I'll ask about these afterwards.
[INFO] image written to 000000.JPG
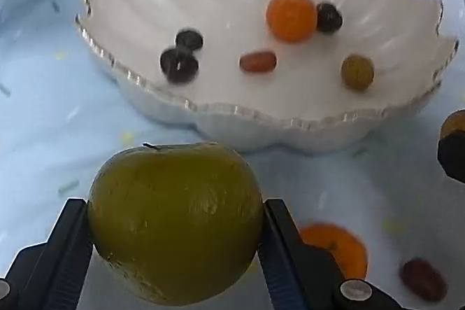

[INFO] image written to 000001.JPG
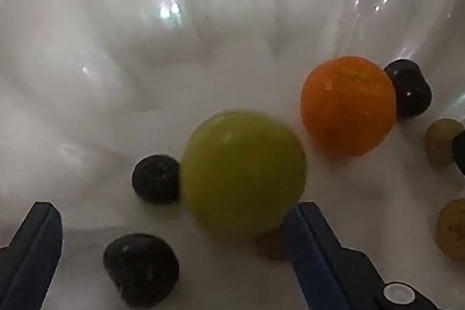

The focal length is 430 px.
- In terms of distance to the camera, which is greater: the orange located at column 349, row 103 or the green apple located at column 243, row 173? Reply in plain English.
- The farther one is the orange.
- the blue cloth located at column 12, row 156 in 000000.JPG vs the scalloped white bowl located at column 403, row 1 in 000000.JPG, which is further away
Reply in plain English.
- the scalloped white bowl
